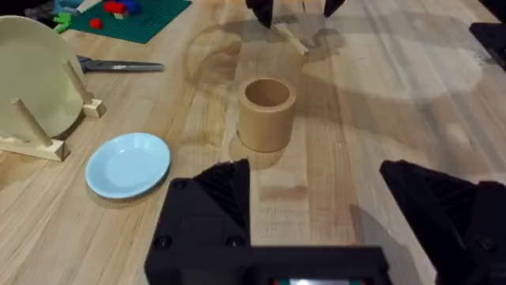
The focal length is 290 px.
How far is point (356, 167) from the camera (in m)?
0.291
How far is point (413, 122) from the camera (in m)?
0.336
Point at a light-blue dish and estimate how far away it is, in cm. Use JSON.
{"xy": [129, 165], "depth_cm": 28.5}
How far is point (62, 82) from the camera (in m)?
0.302
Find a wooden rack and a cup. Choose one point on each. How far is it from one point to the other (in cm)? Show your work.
Wooden rack: at (32, 124), depth ~ 26.3 cm
Cup: at (267, 113), depth ~ 26.4 cm
Gap in the image plane ~ 21.6 cm
Depth gap = 26.4 - 26.3 = 0.1 cm
Distance = sqrt(gap in the image plane**2 + depth gap**2) = sqrt(21.6**2 + 0.1**2) = 21.6 cm
